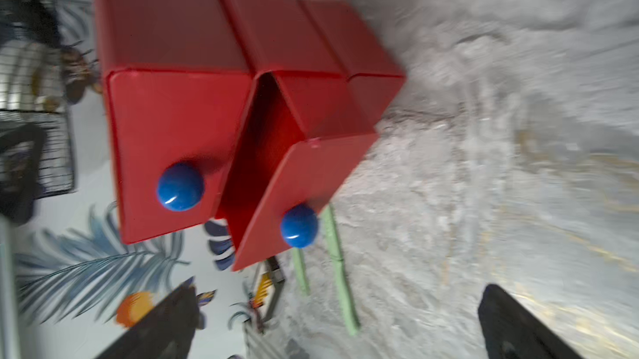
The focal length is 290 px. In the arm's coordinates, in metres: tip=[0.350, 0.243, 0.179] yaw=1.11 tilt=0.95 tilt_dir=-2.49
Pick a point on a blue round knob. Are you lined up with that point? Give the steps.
Blue round knob: at (180, 183)
Where the gripper would land, going straight down: (536, 202)
Offset right in the image ≈ -0.143 m
Offset up in the image ≈ 0.013 m
Image right, in the arm's axes = (cos(yaw), sin(yaw)) = (cos(1.11), sin(1.11)) = (0.445, 0.896)
Image up, in the arm's axes = (-sin(yaw), cos(yaw)) = (-0.896, 0.445)
Move = offset right · image right + offset up · image up = -0.143 · (0.445, 0.896) + 0.013 · (-0.896, 0.445) = (-0.075, -0.122) m
Goal = tip + move = (0.350, 0.243) + (-0.075, -0.122) = (0.275, 0.121) m
Distance to move = √((-0.075)² + (-0.122)²) = 0.143 m
Lined up (within 0.02 m)? 0.143 ≥ 0.02, so no
